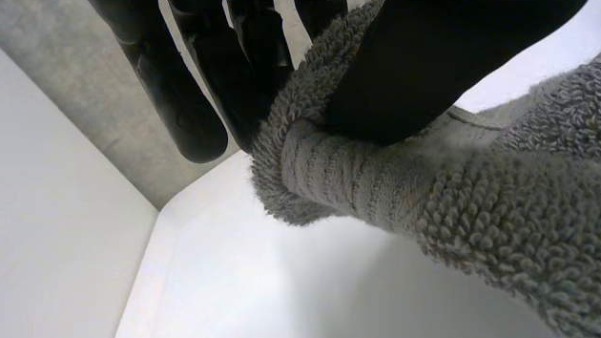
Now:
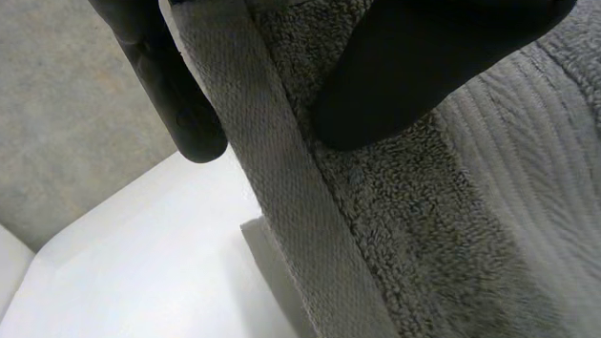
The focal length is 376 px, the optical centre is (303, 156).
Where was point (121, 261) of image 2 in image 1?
[238, 224]
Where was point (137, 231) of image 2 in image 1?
[250, 198]
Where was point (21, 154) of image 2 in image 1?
[147, 122]
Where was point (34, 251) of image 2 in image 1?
[158, 209]
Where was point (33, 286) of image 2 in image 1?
[162, 240]
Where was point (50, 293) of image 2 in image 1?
[177, 247]
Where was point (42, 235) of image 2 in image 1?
[164, 195]
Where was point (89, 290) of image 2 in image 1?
[212, 249]
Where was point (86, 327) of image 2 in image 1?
[214, 281]
